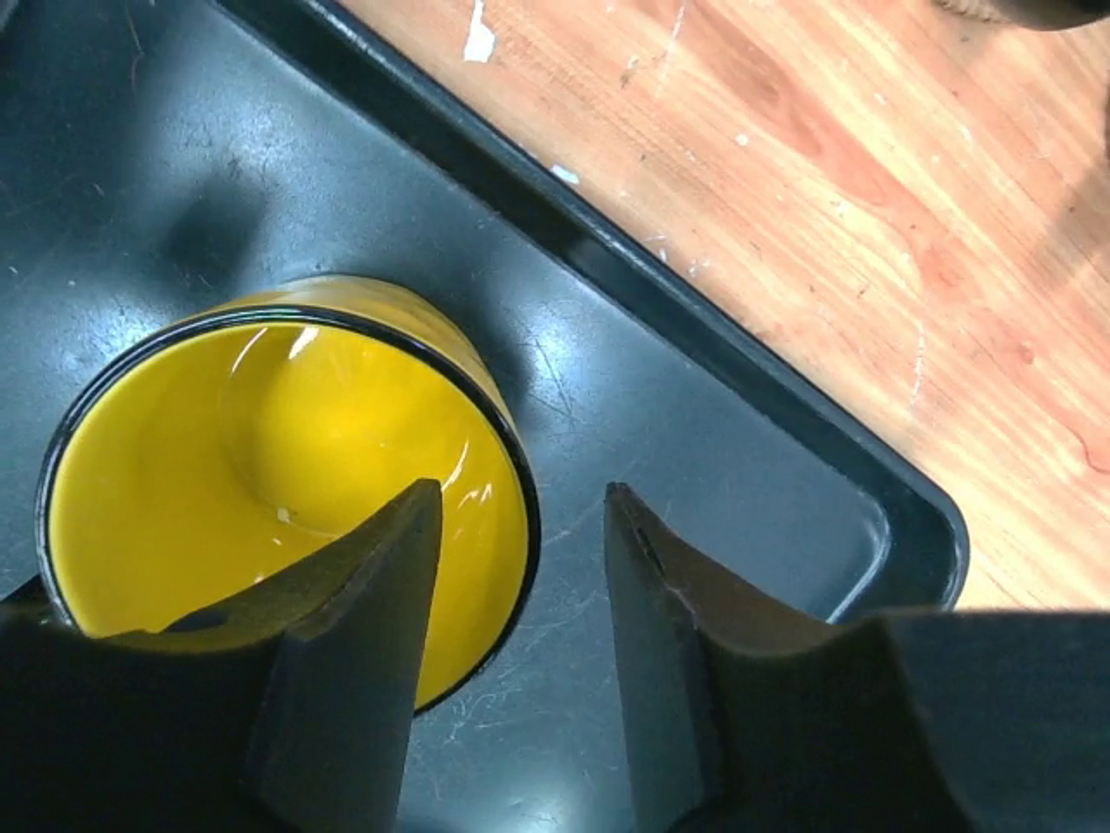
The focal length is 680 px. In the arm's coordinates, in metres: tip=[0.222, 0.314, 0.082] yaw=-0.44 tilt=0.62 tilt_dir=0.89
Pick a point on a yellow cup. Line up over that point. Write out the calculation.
Yellow cup: pixel (259, 469)
Where the gripper would land: (520, 500)
Error right in the image ≈ -0.069 m
Error up in the image ≈ -0.009 m (measured parallel to the ground, though from here the point appears above the landing spot)
Image right, in the arm's axes = (cos(yaw), sin(yaw)) = (cos(-0.44), sin(-0.44)) = (0.905, -0.426)
Image up, in the arm's axes = (-sin(yaw), cos(yaw)) = (0.426, 0.905)
Move = error right * image right + error up * image up = -0.069 * (0.905, -0.426) + (-0.009) * (0.426, 0.905) = (-0.066, 0.021) m
New position = tip + move = (0.222, 0.314) + (-0.066, 0.021) = (0.156, 0.335) m
Distance to move = sqrt((-0.066)^2 + 0.021^2) = 0.069 m
Lined up before the move (within 0.02 m)? 0.069 >= 0.02, so no
